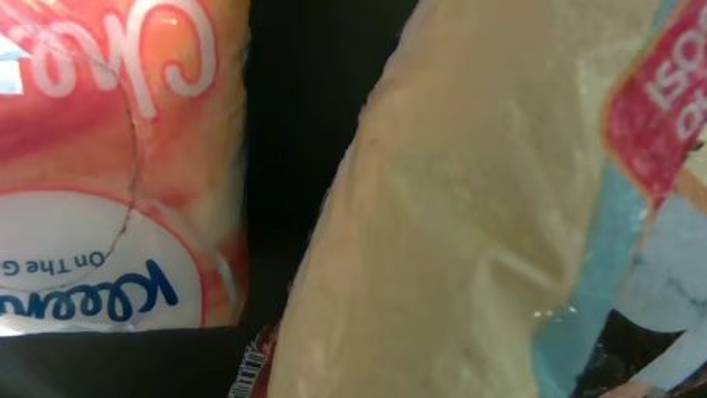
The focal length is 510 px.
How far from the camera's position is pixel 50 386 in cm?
9.9

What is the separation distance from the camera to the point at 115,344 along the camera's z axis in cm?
9.9

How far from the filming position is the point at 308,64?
0.091m

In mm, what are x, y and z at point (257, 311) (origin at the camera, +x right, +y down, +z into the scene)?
(-20, 24, 104)

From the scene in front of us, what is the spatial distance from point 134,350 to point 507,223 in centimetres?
8.1

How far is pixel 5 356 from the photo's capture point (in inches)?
3.72

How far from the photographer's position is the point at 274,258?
10.1 cm

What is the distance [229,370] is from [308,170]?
0.047 meters

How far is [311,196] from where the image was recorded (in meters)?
0.098

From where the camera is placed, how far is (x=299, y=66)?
0.090 m

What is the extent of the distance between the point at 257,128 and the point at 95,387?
0.209 feet

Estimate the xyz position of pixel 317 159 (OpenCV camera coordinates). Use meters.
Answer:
(-0.007, -0.007, 0.096)

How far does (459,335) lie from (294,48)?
58 millimetres

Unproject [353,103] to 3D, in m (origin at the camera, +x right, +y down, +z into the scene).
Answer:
(0.000, -0.018, 0.095)

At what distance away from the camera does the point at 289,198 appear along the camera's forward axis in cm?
9.8

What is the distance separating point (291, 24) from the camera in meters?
0.088
